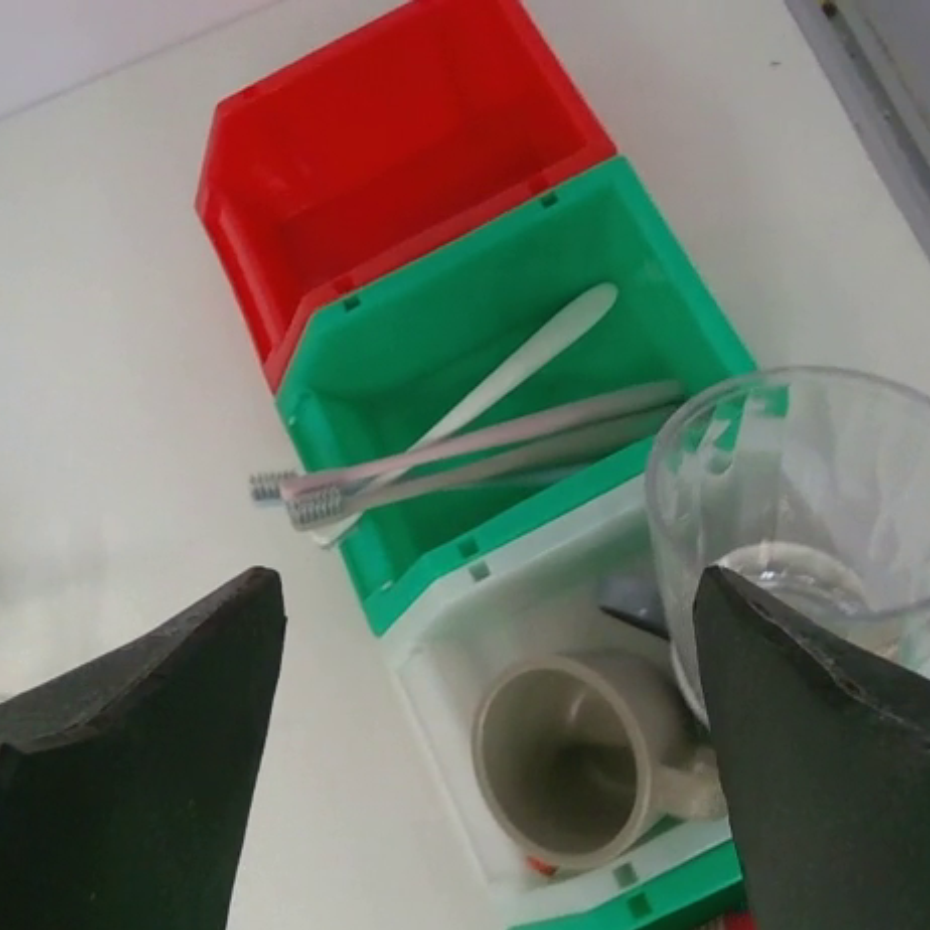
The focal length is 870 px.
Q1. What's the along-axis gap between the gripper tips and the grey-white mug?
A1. Approximately 1.1in.

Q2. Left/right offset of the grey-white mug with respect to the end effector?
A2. Right: 1.3in.

